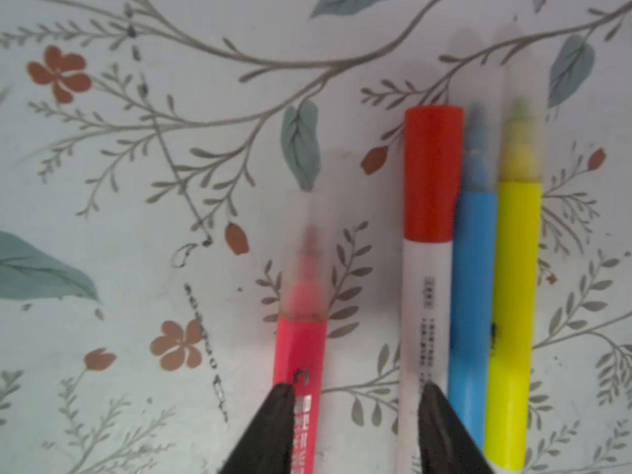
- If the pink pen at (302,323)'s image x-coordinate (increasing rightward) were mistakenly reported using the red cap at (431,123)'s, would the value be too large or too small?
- Too large
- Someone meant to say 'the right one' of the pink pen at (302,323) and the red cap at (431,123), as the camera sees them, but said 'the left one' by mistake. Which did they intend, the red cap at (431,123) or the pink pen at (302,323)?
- The red cap
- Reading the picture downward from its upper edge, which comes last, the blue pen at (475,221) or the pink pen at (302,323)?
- The pink pen
